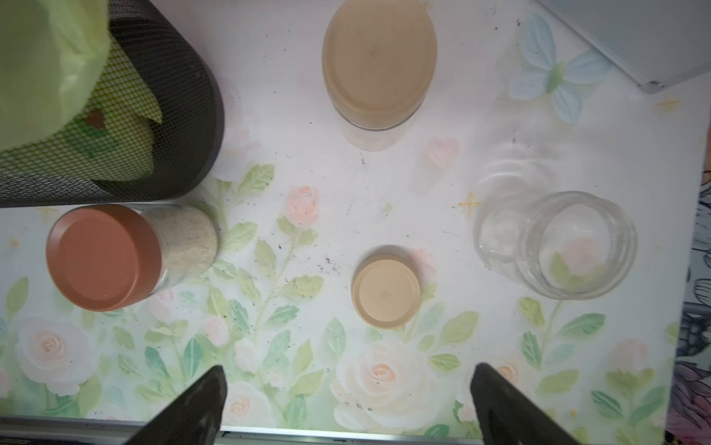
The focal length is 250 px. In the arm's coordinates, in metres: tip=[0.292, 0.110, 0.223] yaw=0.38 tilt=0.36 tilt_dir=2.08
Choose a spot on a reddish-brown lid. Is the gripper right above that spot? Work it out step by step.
Reddish-brown lid: pixel (104, 258)
Going straight down, the gripper lands at: (359, 255)
Error right in the picture ≈ -0.202 m
Error up in the picture ≈ 0.019 m
Picture right, in the arm's axes = (cos(yaw), sin(yaw)) = (cos(0.38), sin(0.38)) = (0.929, 0.371)
Picture up, in the arm's axes = (-sin(yaw), cos(yaw)) = (-0.371, 0.929)
Move = error right * picture right + error up * picture up = -0.202 * (0.929, 0.371) + 0.019 * (-0.371, 0.929) = (-0.195, -0.057) m
New position = tip + move = (0.292, 0.110) + (-0.195, -0.057) = (0.097, 0.053) m
Length of the move = sqrt((-0.195)^2 + (-0.057)^2) = 0.203 m
Lined up (within 0.02 m)? 0.203 >= 0.02, so no
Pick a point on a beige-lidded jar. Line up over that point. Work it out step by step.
Beige-lidded jar: pixel (379, 65)
Going straight down, the gripper lands at: (359, 255)
Error right in the picture ≈ 0.014 m
Error up in the picture ≈ 0.153 m
Picture right, in the arm's axes = (cos(yaw), sin(yaw)) = (cos(0.38), sin(0.38)) = (0.929, 0.371)
Picture up, in the arm's axes = (-sin(yaw), cos(yaw)) = (-0.371, 0.929)
Move = error right * picture right + error up * picture up = 0.014 * (0.929, 0.371) + 0.153 * (-0.371, 0.929) = (-0.044, 0.147) m
New position = tip + move = (0.292, 0.110) + (-0.044, 0.147) = (0.248, 0.257) m
Length of the move = sqrt((-0.044)^2 + 0.147^2) = 0.153 m
Lined up to begin with (within 0.02 m)? 0.153 >= 0.02, so no
